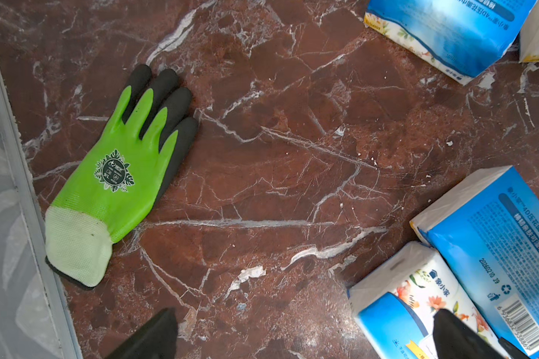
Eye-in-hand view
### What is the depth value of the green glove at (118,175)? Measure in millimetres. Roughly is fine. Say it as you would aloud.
Two hundred eighty-five millimetres.

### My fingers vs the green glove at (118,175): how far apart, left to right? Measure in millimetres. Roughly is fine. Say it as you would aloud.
Left: two hundred eleven millimetres.

